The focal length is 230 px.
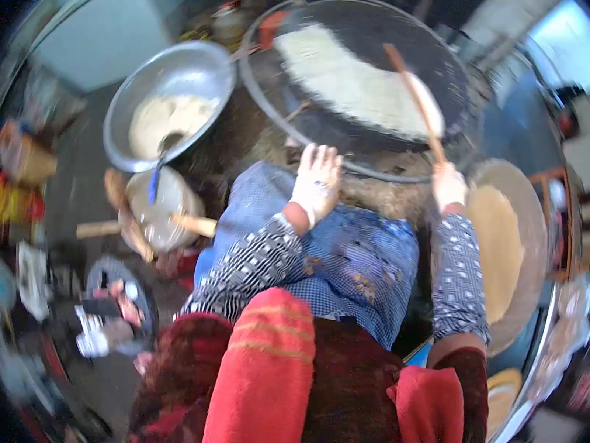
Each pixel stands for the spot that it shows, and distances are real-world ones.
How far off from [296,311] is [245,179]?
14.57 inches

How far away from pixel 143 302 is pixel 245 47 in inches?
29.80

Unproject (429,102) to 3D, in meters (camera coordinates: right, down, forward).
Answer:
(0.324, -0.291, 0.426)

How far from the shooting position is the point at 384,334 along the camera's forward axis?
42.2cm

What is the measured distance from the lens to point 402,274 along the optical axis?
52.1cm

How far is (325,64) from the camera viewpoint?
0.47m

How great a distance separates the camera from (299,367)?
171 millimetres

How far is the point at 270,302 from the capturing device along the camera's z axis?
0.840 feet

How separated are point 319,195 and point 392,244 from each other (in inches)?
11.21

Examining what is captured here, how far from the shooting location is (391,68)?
0.47m

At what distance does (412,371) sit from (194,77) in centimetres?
106.2

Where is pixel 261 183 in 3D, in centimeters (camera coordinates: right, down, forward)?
(-7.7, -8.7, 51.1)

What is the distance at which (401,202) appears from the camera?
99.5cm

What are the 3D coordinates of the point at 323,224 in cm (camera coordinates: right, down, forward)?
(6.7, 0.8, 53.9)

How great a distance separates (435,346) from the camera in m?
0.25

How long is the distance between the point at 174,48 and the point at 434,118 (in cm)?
101.7

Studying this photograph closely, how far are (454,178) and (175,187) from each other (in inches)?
28.66

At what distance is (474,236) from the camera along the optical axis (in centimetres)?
32.7
